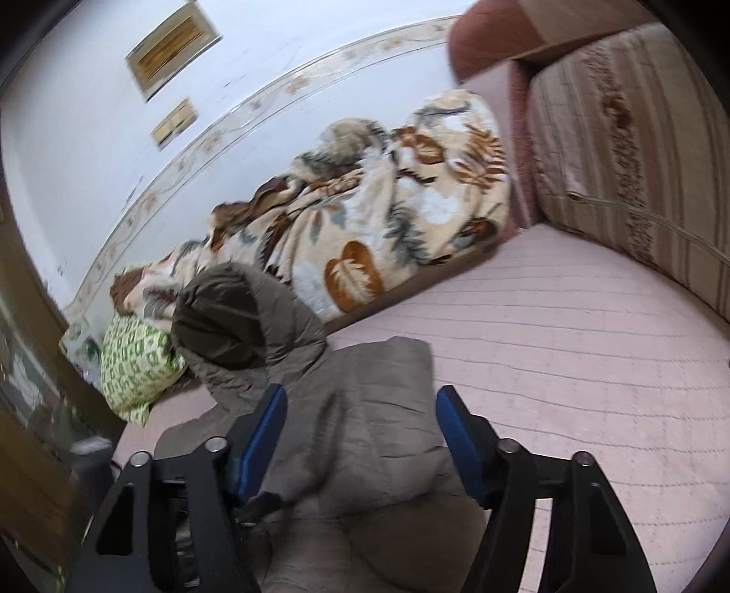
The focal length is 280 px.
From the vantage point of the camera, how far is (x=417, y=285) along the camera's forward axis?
497mm

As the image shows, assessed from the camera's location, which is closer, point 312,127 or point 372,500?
point 372,500

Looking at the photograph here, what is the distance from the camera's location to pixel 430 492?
7.34 inches

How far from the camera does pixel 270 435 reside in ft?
0.286

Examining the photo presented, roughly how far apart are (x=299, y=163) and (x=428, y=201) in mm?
326

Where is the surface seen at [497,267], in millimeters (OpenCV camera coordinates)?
(240, -81, 443)

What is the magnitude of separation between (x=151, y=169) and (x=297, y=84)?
545 mm

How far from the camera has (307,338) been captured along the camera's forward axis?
0.418 m

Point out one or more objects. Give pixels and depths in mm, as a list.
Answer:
- leaf-print blanket [378,228]: 460 mm
- green patterned pillow [137,365]: 530 mm

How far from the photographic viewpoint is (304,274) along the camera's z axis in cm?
51.7

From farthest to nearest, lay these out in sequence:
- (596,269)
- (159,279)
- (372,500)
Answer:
1. (159,279)
2. (596,269)
3. (372,500)

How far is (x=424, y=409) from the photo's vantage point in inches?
9.57

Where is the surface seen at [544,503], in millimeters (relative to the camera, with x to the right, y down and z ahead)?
(148, 152, 148)

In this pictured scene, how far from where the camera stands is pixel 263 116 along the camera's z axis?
2.002ft

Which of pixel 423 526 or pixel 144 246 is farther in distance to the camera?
pixel 144 246

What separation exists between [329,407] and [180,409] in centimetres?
54.0

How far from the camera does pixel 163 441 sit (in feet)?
1.263

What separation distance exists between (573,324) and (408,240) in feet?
0.945
